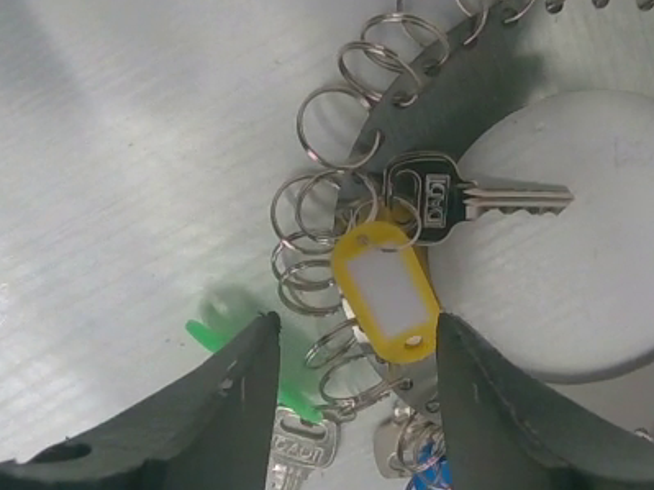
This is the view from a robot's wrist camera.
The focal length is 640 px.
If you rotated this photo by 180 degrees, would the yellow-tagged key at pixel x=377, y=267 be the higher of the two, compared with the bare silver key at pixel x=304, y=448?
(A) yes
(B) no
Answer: B
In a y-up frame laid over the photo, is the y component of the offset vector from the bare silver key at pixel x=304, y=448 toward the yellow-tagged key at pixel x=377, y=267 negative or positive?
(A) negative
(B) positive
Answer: B
